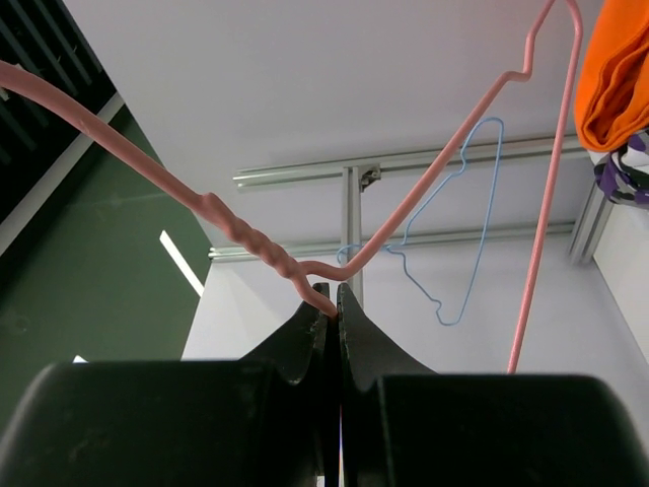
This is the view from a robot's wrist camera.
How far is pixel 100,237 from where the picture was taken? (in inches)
About 98.0 in.
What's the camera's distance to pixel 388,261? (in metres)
1.001 m from the camera.
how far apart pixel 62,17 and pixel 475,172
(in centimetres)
Roughly 377.9 cm in a straight line.
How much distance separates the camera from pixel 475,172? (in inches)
About 33.7 in from the camera.
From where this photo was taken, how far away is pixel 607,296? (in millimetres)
Its depth is about 819 mm.
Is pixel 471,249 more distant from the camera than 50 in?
no
